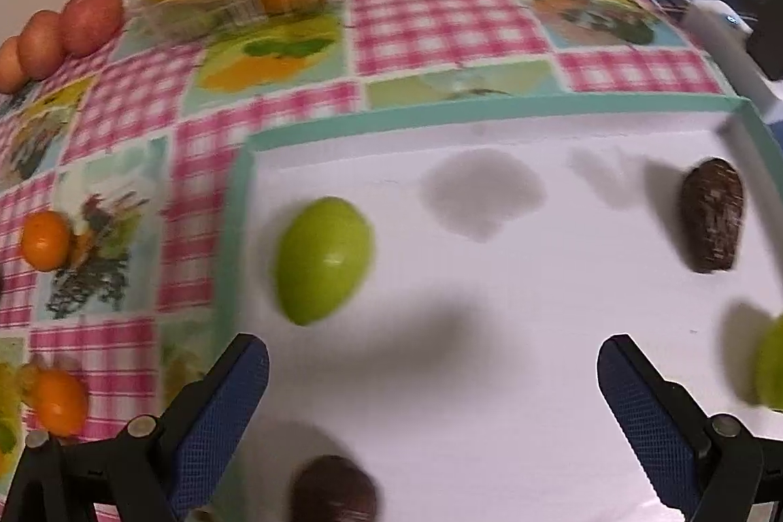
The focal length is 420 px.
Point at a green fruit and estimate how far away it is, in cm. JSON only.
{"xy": [324, 253], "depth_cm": 15.2}
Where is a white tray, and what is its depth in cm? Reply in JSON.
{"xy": [452, 379], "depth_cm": 16.0}
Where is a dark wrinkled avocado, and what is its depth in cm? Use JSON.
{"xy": [713, 198], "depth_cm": 16.4}
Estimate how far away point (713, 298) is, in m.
0.17
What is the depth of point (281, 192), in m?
0.20
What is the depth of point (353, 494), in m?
0.12
